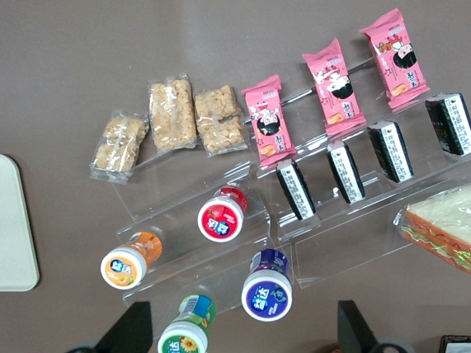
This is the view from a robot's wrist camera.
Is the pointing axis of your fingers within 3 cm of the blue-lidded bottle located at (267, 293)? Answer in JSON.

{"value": false}

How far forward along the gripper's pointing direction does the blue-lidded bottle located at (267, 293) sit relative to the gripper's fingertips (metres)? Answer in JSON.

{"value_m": 0.177}

